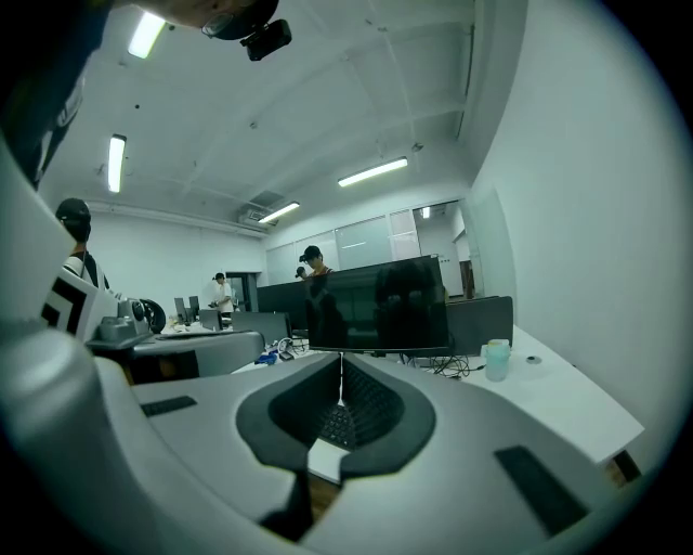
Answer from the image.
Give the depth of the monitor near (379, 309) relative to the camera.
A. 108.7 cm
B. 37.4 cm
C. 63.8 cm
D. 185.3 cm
C
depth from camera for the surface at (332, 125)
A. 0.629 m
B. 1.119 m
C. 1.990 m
C
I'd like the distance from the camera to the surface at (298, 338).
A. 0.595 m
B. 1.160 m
B
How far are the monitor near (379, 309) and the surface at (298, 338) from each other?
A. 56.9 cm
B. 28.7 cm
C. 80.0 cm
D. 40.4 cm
C
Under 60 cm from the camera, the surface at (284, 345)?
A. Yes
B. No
B
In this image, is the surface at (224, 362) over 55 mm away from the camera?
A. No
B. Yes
B
